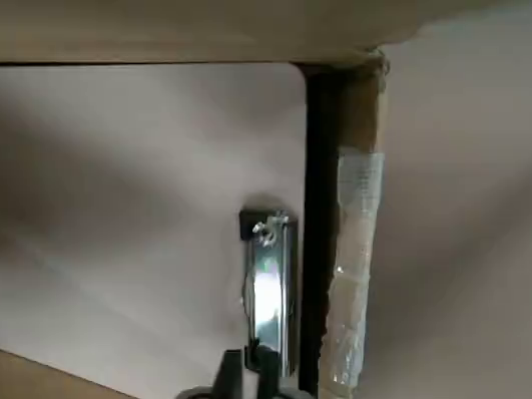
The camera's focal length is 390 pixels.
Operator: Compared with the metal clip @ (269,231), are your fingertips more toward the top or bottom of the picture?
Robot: bottom
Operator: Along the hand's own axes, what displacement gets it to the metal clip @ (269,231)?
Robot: right 0.7cm, up 5.9cm and back 2.4cm
